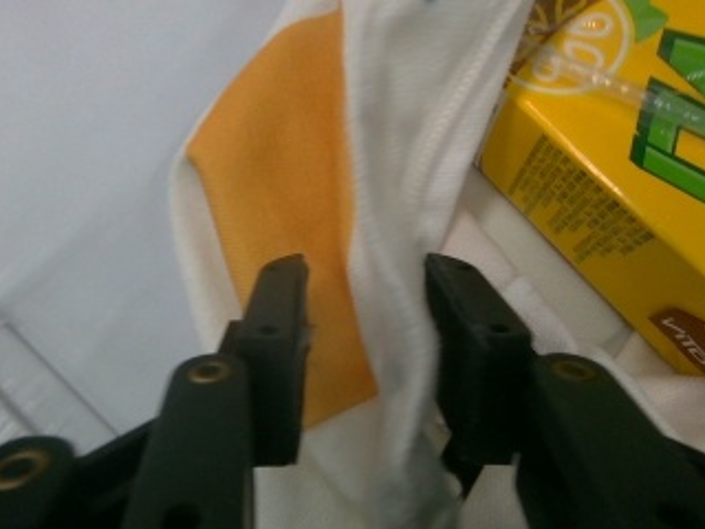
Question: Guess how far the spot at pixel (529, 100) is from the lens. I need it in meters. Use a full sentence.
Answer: The distance between the lens and the spot at pixel (529, 100) is 0.124 m.

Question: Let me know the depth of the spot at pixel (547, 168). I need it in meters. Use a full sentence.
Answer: The z-distance from the camera to the spot at pixel (547, 168) is 0.130 m.

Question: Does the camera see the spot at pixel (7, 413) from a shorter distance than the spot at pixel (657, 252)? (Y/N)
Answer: N

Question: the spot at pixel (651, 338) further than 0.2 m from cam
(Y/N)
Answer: N

